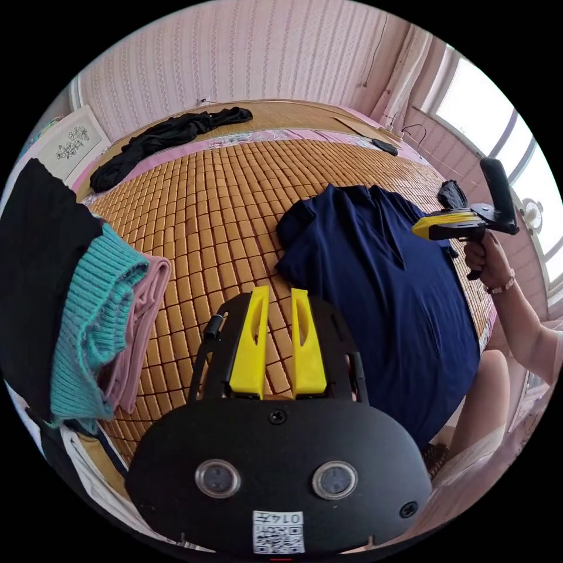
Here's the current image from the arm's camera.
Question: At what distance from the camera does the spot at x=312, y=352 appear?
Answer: Around 7.5cm.

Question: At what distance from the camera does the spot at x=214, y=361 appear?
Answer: Around 6.8cm.

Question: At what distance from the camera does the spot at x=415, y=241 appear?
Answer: Around 34.3cm.

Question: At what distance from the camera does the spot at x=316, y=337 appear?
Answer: Around 8.2cm.

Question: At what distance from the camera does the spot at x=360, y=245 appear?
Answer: Around 30.7cm.

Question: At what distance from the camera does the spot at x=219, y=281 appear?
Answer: Around 25.5cm.

